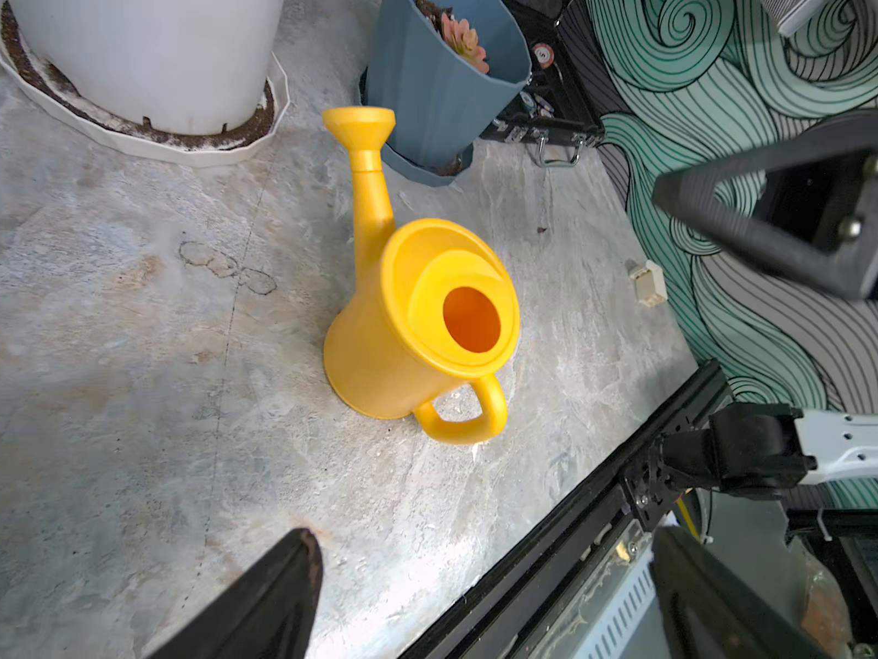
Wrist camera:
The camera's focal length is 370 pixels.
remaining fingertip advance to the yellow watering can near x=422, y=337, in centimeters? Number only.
10.6

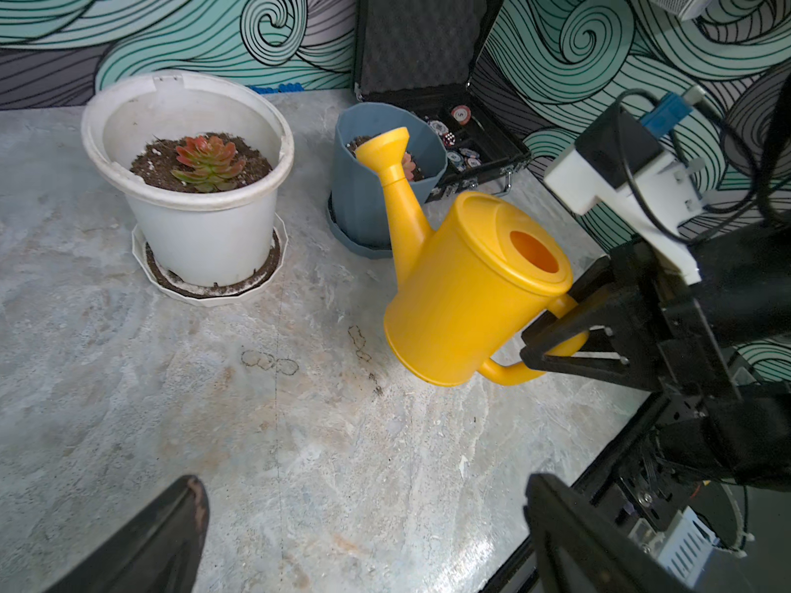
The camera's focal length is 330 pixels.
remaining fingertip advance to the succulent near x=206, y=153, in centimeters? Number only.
28.0

